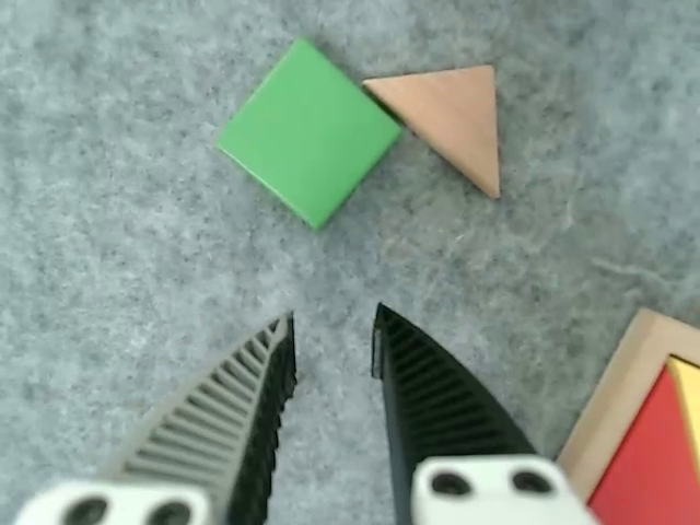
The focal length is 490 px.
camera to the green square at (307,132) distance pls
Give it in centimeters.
12.6 cm.
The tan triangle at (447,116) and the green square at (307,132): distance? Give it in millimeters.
37 mm.
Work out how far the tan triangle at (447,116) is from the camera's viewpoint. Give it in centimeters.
13.0 cm.
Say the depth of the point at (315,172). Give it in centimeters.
12.8 cm.
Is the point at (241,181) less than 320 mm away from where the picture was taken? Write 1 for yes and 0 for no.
1
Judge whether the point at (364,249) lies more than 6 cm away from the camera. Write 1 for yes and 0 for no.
1
